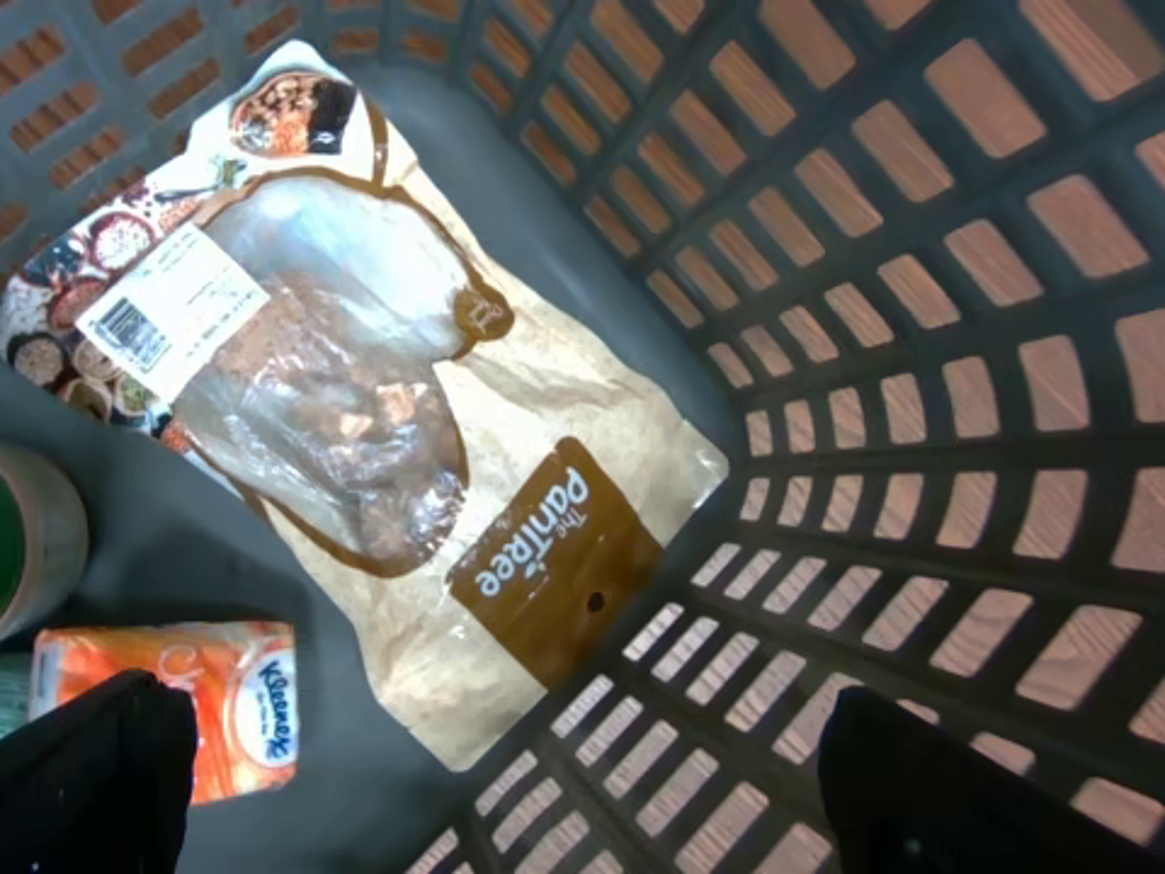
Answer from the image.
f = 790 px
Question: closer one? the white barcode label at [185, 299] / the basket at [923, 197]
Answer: the basket

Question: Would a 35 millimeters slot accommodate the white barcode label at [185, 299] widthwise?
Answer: no

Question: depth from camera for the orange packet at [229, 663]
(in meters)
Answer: 0.245 meters

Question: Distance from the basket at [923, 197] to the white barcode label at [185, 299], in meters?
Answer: 0.212 meters

